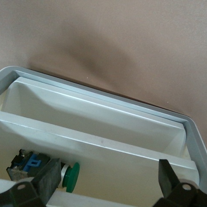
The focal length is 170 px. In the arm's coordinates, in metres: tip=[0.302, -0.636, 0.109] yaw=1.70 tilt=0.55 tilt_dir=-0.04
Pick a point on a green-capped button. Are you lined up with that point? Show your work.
Green-capped button: pixel (70, 177)
Going straight down, the gripper lands at: (113, 145)
Error right in the picture ≈ -0.051 m
Error up in the picture ≈ -0.039 m
Picture right, in the arm's axes = (cos(yaw), sin(yaw)) = (cos(1.70), sin(1.70)) = (-0.129, 0.992)
Picture up, in the arm's axes = (-sin(yaw), cos(yaw)) = (-0.992, -0.129)
Move = error right · picture right + error up · picture up = -0.051 · (-0.129, 0.992) + (-0.039) · (-0.992, -0.129) = (0.045, -0.046) m
Target = tip + move = (0.302, -0.636) + (0.045, -0.046) = (0.347, -0.682) m
Distance to move = √(0.045² + (-0.046)²) = 0.064 m
Lined up (within 0.02 m)? 0.064 ≥ 0.02, so no
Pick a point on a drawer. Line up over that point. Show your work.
Drawer: pixel (110, 97)
Going straight down, the gripper lands at: (113, 145)
Error right in the picture ≈ -0.013 m
Error up in the picture ≈ 0.014 m
Picture right, in the arm's axes = (cos(yaw), sin(yaw)) = (cos(1.70), sin(1.70)) = (-0.129, 0.992)
Picture up, in the arm's axes = (-sin(yaw), cos(yaw)) = (-0.992, -0.129)
Move = error right · picture right + error up · picture up = -0.013 · (-0.129, 0.992) + 0.014 · (-0.992, -0.129) = (-0.012, -0.015) m
Target = tip + move = (0.302, -0.636) + (-0.012, -0.015) = (0.290, -0.651) m
Distance to move = √((-0.012)² + (-0.015)²) = 0.019 m
Already lined up (within 0.02 m)? 0.019 < 0.02, so yes
